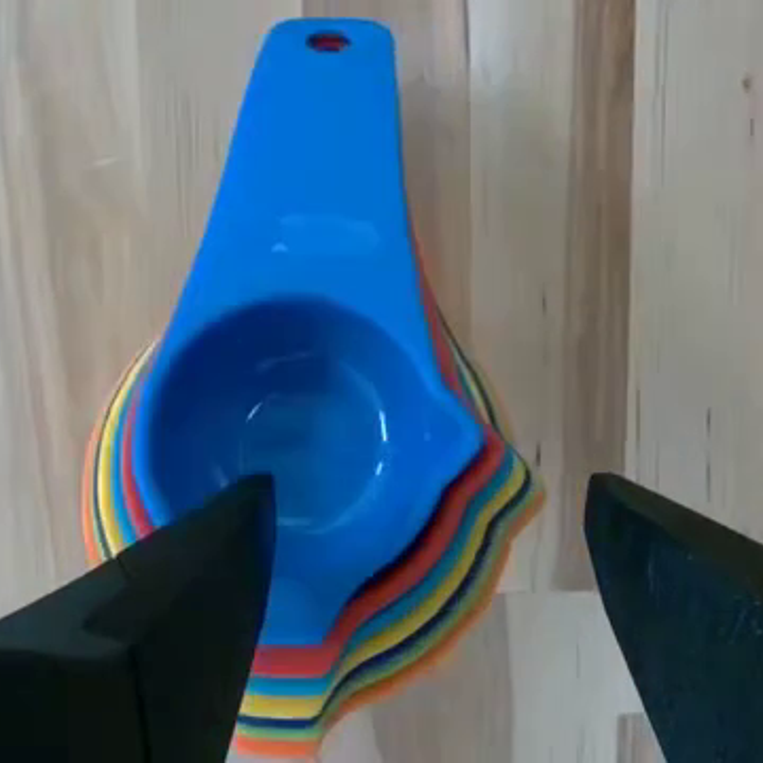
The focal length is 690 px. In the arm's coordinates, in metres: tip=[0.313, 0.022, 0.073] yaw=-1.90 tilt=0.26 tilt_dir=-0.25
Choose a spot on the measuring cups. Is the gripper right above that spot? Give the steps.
Measuring cups: at (289, 424)
Going straight down, the gripper lands at: (439, 501)
Gap right in the image ~ -0.026 m
Gap up in the image ~ 0.011 m
Image right, in the arm's axes = (cos(yaw), sin(yaw)) = (cos(-1.90), sin(-1.90)) = (-0.323, -0.946)
Image up, in the arm's axes = (-sin(yaw), cos(yaw)) = (0.946, -0.323)
Move = gap right * image right + gap up * image up = -0.026 * (-0.323, -0.946) + 0.011 * (0.946, -0.323) = (0.019, 0.021) m
Goal = tip + move = (0.313, 0.022) + (0.019, 0.021) = (0.332, 0.043) m
Distance to move = sqrt(0.019**2 + 0.021**2) = 0.028 m
Lined up (within 0.02 m)? 0.028 >= 0.02, so no
